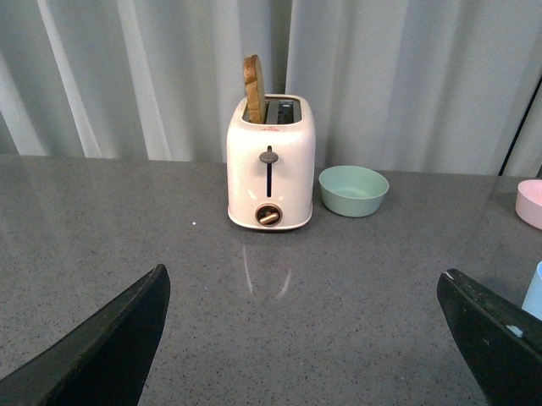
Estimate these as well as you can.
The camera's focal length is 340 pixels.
Pixel [372, 222] and the toaster @ [269, 165]: which is further from the camera? Reply in plain English. From the camera's viewpoint, the farther of pixel [372, 222] and the toaster @ [269, 165] is pixel [372, 222].
Find the depth of pixel [352, 66]. No need to be exact. Reply in plain English. The depth of pixel [352, 66] is 629 millimetres.
Camera-to-pixel [498, 181] range? No need to be exact. Reply in plain English. The estimated depth of pixel [498, 181] from the camera is 711 millimetres.
What is the direct line distance between pixel [372, 222] and the toaster @ [269, 165]? No need to be exact. Reply in plain English. The distance from pixel [372, 222] to the toaster @ [269, 165] is 219 millimetres.
how far apart pixel [200, 52] and pixel [388, 271]
No need to be exact. Reply in plain English. The 3D distance between pixel [200, 52] and pixel [388, 271] comes to 525 millimetres.
Tell me how far into the scene pixel [483, 327] sits, measured from the camera. No need to be exact. Reply in plain English. Pixel [483, 327] appears at a camera distance of 81 millimetres.
Depth to pixel [274, 93], please. No need to be exact. Reply in plain English. The depth of pixel [274, 93] is 664 millimetres.
What is the Euclidean distance between pixel [274, 93] and pixel [483, 327]? No need to be exact. Reply in plain English. From pixel [274, 93] to pixel [483, 327] it is 638 millimetres.
